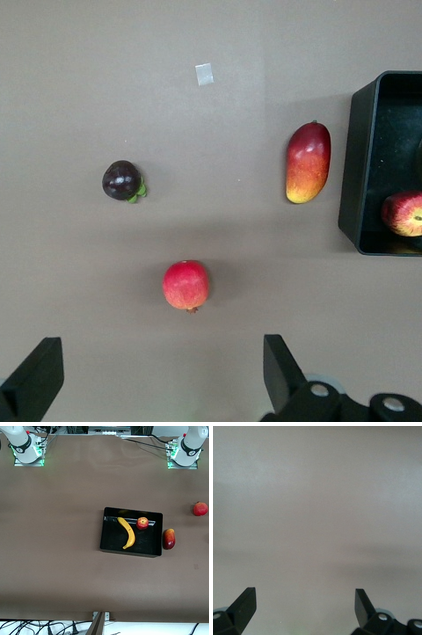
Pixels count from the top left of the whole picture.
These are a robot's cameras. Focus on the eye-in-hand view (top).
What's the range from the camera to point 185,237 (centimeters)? 57.8 cm
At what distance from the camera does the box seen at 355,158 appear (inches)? 19.9 in
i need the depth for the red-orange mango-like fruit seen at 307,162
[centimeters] 50.1 cm
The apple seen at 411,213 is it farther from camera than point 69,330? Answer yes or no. no
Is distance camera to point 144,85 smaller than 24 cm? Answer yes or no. no
